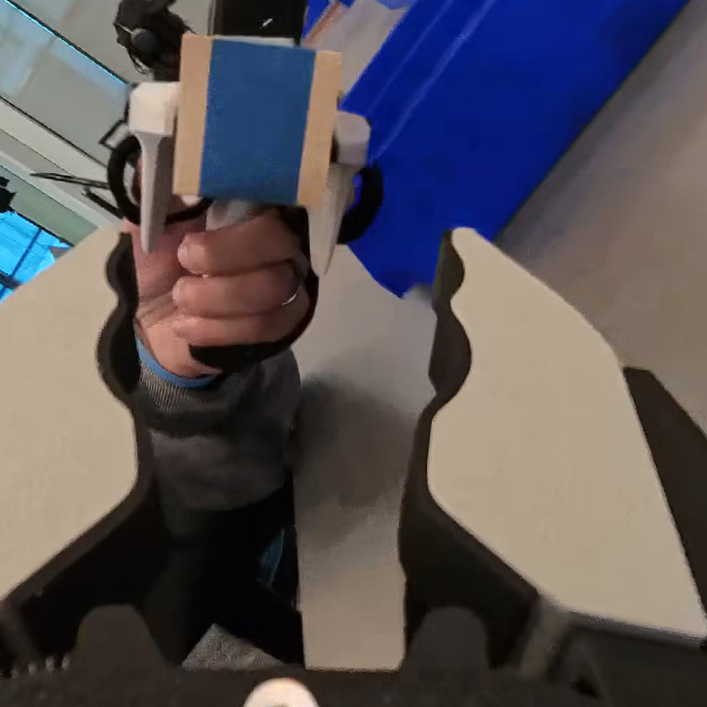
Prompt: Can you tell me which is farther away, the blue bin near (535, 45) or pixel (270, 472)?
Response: pixel (270, 472)

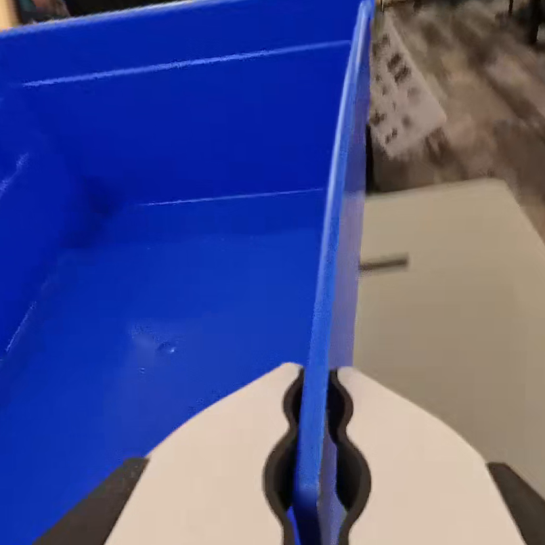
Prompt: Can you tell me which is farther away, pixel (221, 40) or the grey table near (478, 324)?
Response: grey table near (478, 324)

